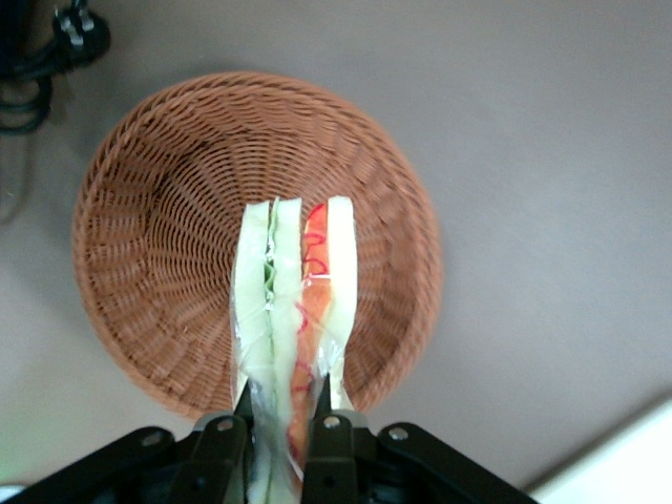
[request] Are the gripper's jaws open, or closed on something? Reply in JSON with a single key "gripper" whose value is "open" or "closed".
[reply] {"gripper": "closed"}
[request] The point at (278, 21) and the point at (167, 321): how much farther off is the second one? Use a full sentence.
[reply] From the camera, the point at (167, 321) is more distant than the point at (278, 21) by 55 mm.
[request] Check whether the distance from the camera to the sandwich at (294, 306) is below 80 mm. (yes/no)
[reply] no
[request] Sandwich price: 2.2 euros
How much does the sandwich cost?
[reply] The sandwich costs 2.2 euros.
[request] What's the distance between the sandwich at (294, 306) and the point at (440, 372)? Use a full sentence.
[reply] Going straight from the sandwich at (294, 306) to the point at (440, 372) covers 262 mm.
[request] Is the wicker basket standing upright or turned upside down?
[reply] The basket is standing upright with its open side facing up.
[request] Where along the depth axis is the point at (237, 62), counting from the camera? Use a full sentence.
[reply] The point at (237, 62) has a depth from the camera of 333 mm.
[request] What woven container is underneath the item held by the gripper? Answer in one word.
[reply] Basket
